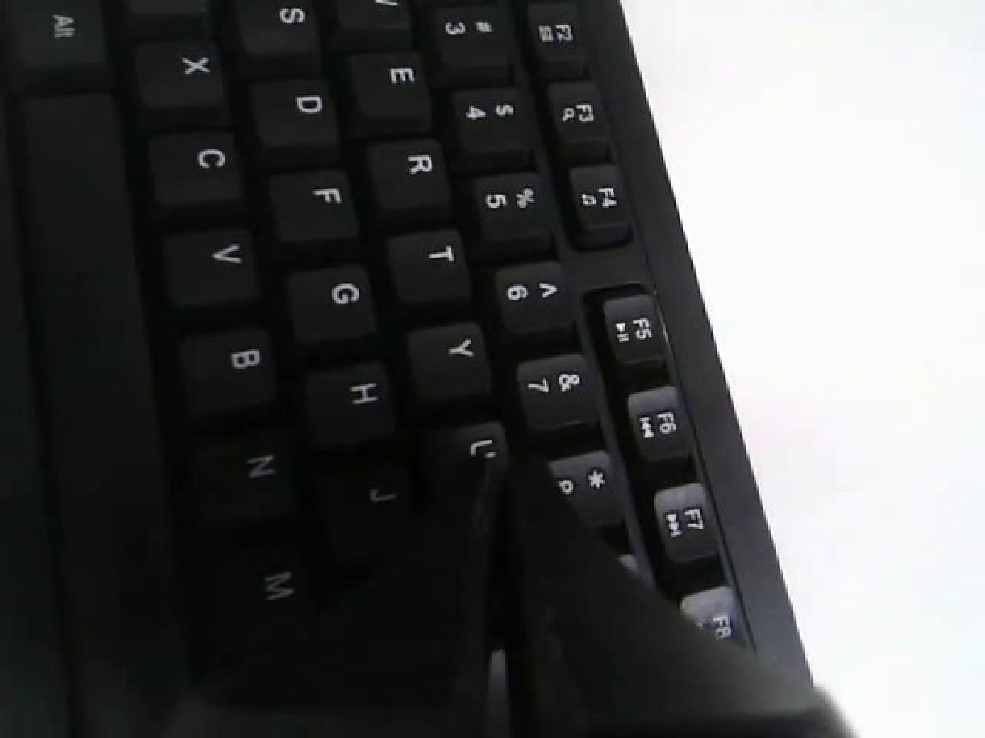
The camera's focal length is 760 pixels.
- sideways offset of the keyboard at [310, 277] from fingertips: left by 34mm
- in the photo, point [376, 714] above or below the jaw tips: below
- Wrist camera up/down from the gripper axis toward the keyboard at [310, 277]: up
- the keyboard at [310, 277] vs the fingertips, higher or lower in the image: higher
